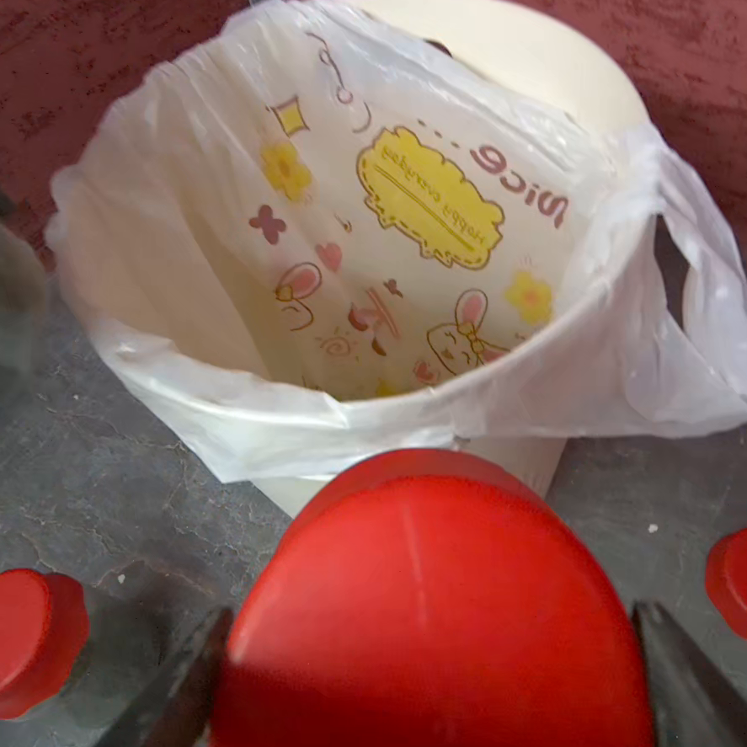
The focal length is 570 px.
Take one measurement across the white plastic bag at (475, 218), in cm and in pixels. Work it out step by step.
Real size ≈ 26.0 cm
Opposite edges: (59, 262), (707, 194)
Apparent size = √((707 - 59)² + (262 - 194)²) = 652 px
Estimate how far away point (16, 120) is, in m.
0.628
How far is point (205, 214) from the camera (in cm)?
32.4
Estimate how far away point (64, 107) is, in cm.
66.0
